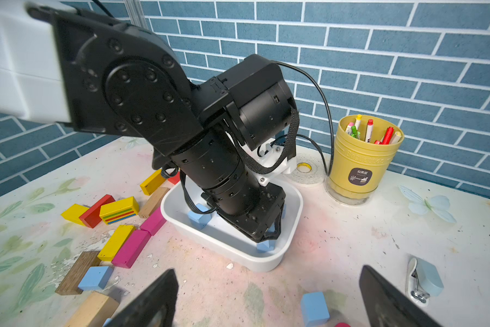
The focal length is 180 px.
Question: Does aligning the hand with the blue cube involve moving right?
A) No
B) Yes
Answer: B

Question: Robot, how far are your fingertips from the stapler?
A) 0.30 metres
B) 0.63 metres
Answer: A

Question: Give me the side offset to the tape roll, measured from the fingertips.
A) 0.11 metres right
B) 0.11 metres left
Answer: A

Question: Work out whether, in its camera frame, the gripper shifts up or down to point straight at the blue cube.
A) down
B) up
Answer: A

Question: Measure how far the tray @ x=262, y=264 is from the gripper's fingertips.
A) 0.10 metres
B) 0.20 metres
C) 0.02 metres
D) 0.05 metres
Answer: B

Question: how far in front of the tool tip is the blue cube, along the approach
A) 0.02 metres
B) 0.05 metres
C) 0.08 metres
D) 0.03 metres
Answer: C

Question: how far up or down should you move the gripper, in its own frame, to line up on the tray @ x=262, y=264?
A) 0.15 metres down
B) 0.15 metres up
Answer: A

